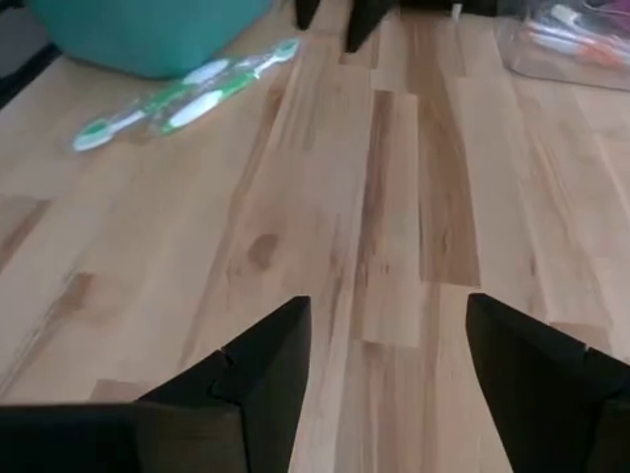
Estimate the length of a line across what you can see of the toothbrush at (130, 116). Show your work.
True size ~ 15.9 cm
Edges: (73, 145), (225, 69)
Apparent size = sqrt((225 - 73)**2 + (145 - 69)**2) = 170 px
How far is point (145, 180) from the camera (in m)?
0.33
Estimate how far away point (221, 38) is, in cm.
43.5
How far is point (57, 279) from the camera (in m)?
0.27
